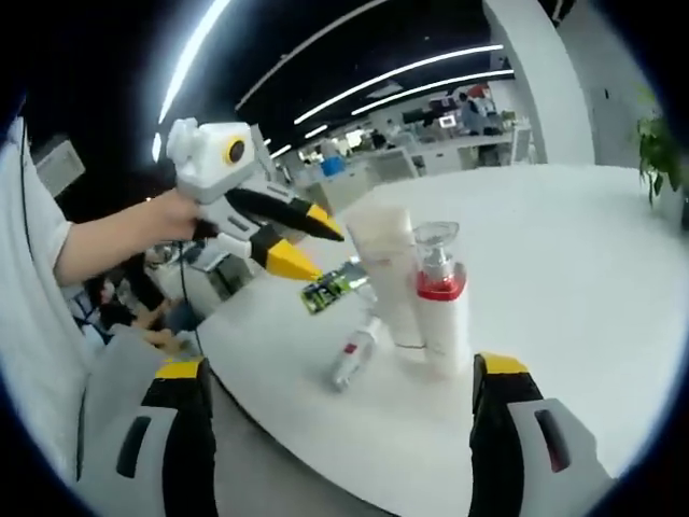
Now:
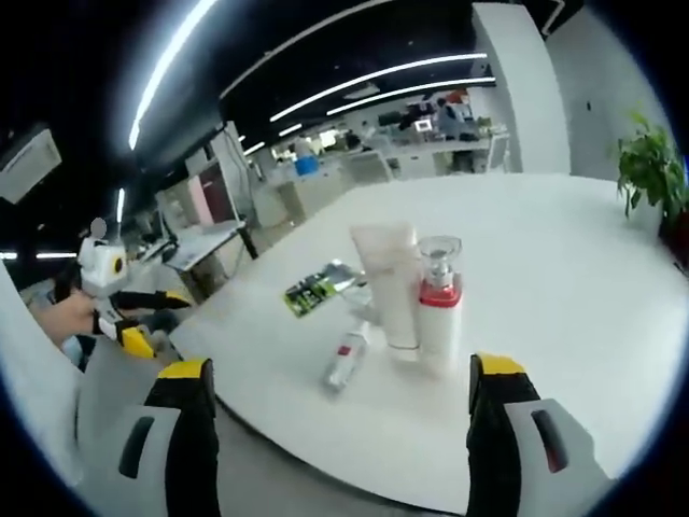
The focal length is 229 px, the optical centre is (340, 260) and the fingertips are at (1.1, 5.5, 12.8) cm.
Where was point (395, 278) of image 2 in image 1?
[393, 269]
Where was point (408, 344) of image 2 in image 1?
[414, 342]
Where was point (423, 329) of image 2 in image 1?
[426, 325]
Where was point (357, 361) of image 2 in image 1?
[363, 359]
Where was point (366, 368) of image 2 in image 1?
[373, 368]
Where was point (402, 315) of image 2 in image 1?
[403, 309]
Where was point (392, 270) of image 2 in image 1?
[389, 261]
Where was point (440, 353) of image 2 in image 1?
[445, 352]
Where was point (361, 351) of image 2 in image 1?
[368, 350]
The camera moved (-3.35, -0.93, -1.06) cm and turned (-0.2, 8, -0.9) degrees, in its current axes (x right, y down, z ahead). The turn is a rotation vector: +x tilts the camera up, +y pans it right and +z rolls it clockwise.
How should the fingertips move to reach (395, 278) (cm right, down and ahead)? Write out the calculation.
Match in image 1: (393, 269)
Lens distortion: small
Without the rotation = (393, 269) rotated by (0.2, -8, 0.9) degrees = (360, 269)
Parallax in x = 360 − 395 = -35 px
Pixels from centre = 360 − 340 = 20 px
Depth = (focal length × move right − pixels from centre × move ahead) / parallax = (229 × (-3.35) − 20 × (-1.06)) / (-35) = (-767.15 − (-21.2)) / (-35) = -745.95 / (-35) = 21.3 cm
Right of the camera ≈ 5.3 cm
Down from the camera ≈ 1.7 cm
Offset = (right, down, depth) − fingertips = (5.3, 1.7, 21.3) − (1.1, 5.5, 12.8) = (4.2, -3.8, 8.5) cm
Between the fingers? no
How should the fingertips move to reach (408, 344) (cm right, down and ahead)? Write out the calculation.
Match in image 1: (414, 342)
Lens distortion: small
Without the rotation = (414, 342) rotated by (0.2, -8, 0.9) degrees = (379, 339)
Parallax in x = 379 − 408 = -29 px
Pixels from centre = 379 − 340 = 39 px
Depth = (focal length × move right − pixels from centre × move ahead) / parallax = (229 × (-3.35) − 39 × (-1.06)) / (-29) = (-767.15 − (-41.34)) / (-29) = -725.81 / (-29) = 25.0 cm
Right of the camera ≈ 8.1 cm
Down from the camera ≈ 10.0 cm
Offset = (right, down, depth) − fingertips = (8.1, 10.0, 25.0) − (1.1, 5.5, 12.8) = (7.0, 4.5, 12.2) cm
Between the fingers? no
